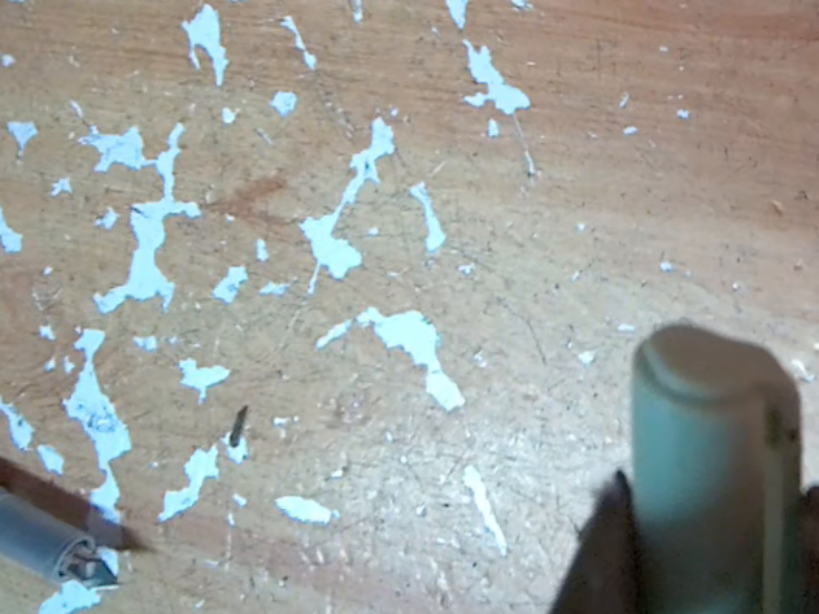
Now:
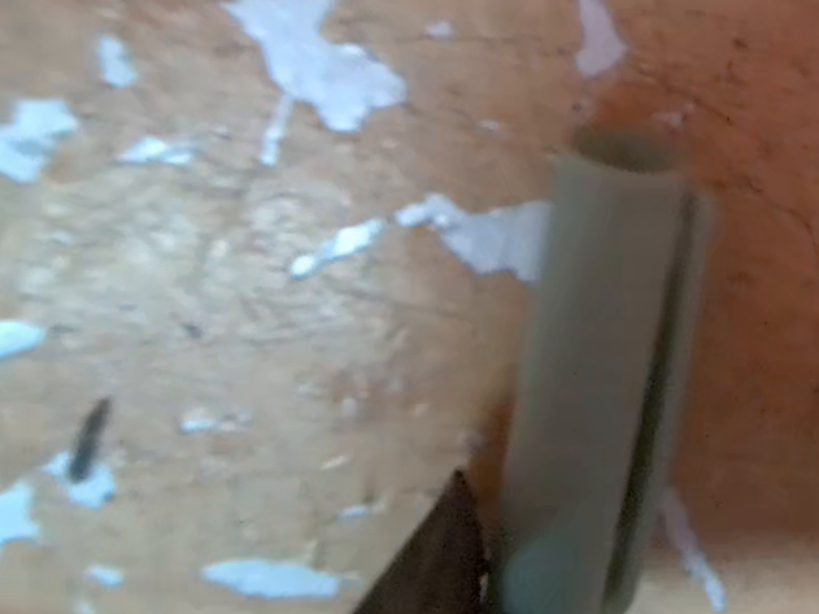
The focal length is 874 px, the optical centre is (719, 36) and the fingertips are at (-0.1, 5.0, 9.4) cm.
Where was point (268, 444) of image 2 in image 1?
[305, 434]
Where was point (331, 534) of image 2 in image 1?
[326, 486]
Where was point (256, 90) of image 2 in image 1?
[307, 259]
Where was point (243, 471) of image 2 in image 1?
[295, 448]
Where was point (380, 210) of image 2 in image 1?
[351, 315]
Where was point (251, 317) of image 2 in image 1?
[300, 367]
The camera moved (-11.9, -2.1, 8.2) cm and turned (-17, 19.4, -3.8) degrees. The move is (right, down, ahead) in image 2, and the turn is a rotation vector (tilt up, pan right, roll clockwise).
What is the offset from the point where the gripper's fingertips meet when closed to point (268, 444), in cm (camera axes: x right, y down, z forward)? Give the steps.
In image 1: (305, 434)
Lens distortion: small
Corrected for the turn = (305, 434) rotated by (17, -19.4, 3.8) degrees = (-103, 167)
Shift in x = -103 − 268 = -371 px
Pixels from centre = -103 − 719 = -822 px
Depth = (focal length × move right − pixels from centre × move ahead) ÷ shift = (874 × (-11.9) − (-822) × 8.2) ÷ (-371) = (-10400.6 − (-6740.4)) ÷ (-371) = -3660.2 ÷ (-371) = 9.9 cm
Right of the camera ≈ -5.1 cm
Down from the camera ≈ 4.3 cm
Offset = (right, down, depth) − fingertips = (-5.1, 4.3, 9.9) − (-0.1, 5.0, 9.4) = (-5.0, -0.7, 0.5) cm
Between the fingers? maybe
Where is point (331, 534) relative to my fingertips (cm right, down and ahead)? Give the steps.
In image 1: (326, 486)
Lens distortion: small
Corrected for the turn = (326, 486) rotated by (17, -19.4, 3.8) degrees = (-65, 220)
Shift in x = -65 − 331 = -396 px
Pixels from centre = -65 − 719 = -784 px
Depth = (focal length × move right − pixels from centre × move ahead) ÷ shift = (874 × (-11.9) − (-784) × 8.2) ÷ (-396) = (-10400.6 − (-6428.8)) ÷ (-396) = -3971.8 ÷ (-396) = 10.0 cm
Right of the camera ≈ -4.4 cm
Down from the camera ≈ 5.3 cm
Offset = (right, down, depth) − fingertips = (-4.4, 5.3, 10.0) − (-0.1, 5.0, 9.4) = (-4.3, 0.3, 0.6) cm
Between the fingers? maybe
